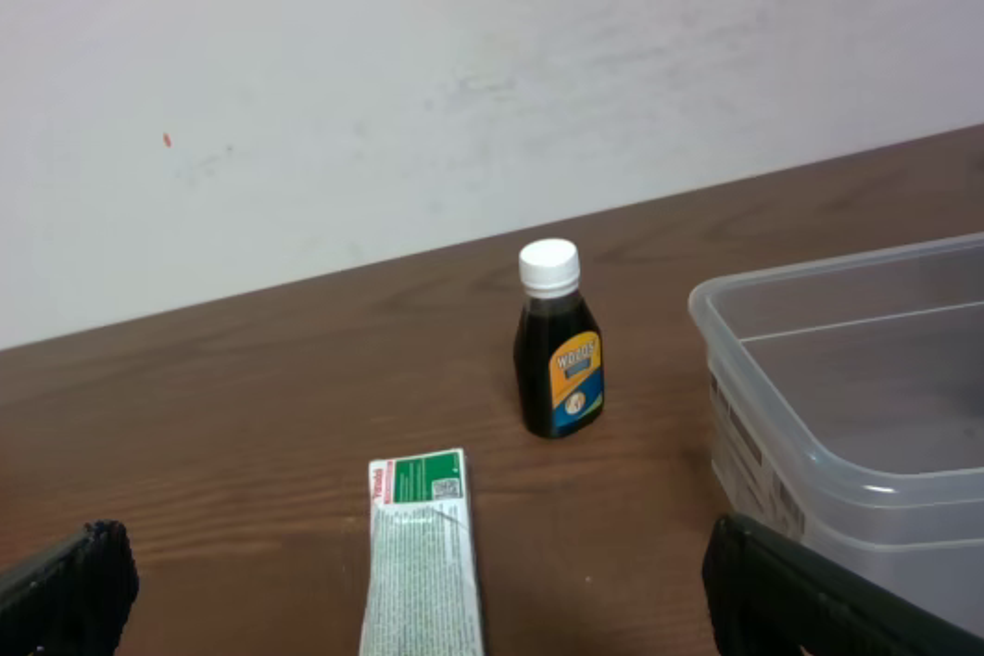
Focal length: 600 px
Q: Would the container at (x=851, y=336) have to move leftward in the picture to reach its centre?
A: yes
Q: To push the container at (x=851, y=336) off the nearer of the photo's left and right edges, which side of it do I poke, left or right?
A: left
